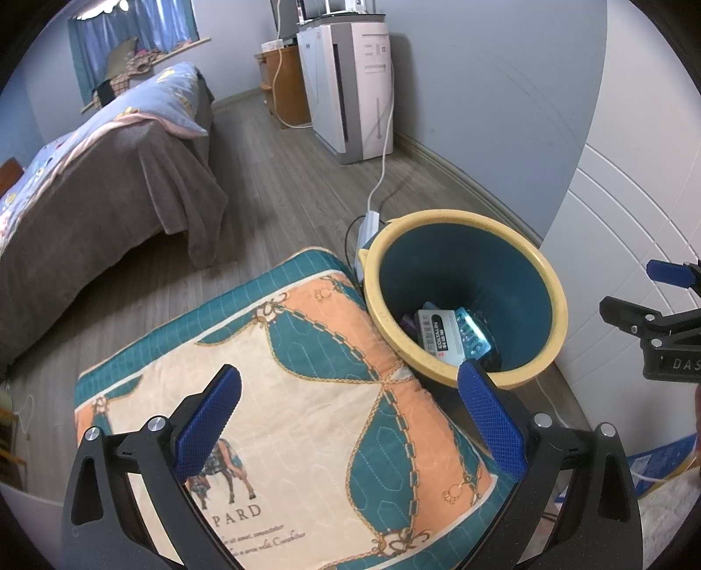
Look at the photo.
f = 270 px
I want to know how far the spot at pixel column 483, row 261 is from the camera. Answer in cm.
38.8 cm.
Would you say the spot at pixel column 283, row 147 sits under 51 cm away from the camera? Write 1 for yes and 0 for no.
0
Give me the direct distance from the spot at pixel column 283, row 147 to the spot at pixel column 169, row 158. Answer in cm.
74.7 cm.
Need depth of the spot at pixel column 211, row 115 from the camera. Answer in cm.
152.6 cm.
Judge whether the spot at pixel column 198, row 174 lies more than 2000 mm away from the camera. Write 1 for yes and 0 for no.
0
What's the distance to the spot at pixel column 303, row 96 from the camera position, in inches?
46.6 in.
